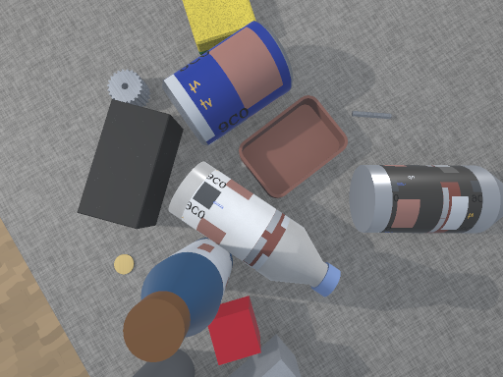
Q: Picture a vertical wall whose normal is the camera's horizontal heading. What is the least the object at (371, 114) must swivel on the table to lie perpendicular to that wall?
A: about 83°
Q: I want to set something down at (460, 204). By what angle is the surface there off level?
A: about 11°
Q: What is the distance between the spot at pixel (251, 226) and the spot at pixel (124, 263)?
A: about 6.1 inches
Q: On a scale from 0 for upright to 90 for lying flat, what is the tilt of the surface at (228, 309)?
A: about 0°
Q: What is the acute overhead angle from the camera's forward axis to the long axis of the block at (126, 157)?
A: about 17°
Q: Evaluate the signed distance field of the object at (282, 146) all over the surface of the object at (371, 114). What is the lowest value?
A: about 1.1 inches
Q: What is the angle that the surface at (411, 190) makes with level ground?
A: about 10°
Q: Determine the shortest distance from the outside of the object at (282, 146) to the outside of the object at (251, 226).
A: about 0.4 inches
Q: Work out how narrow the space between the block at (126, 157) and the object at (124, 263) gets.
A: about 1.5 inches
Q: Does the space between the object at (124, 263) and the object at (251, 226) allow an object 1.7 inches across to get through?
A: yes
